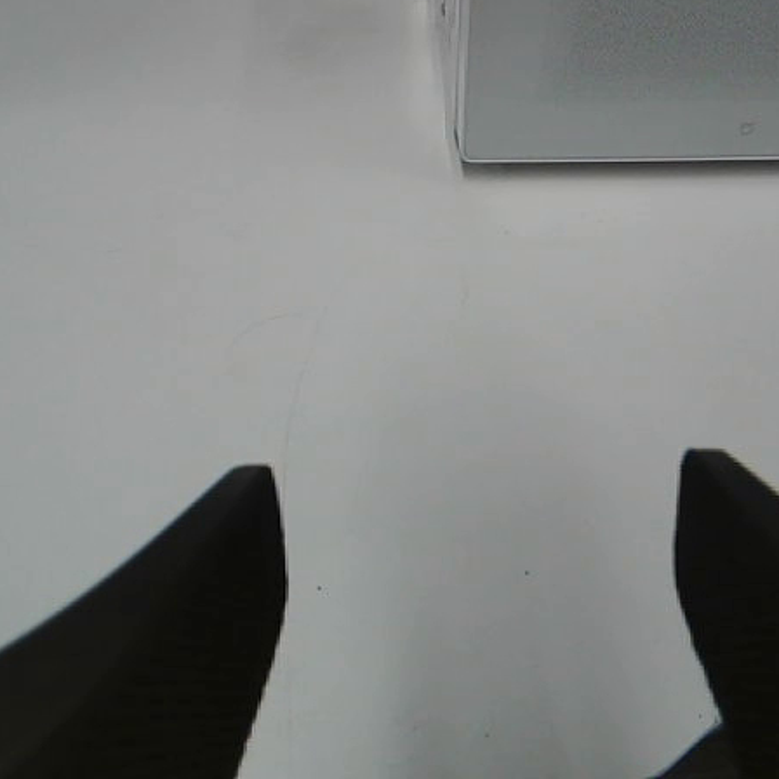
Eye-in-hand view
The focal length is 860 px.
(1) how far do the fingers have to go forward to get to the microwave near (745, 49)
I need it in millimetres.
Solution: 367
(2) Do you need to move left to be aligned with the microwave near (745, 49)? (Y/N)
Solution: N
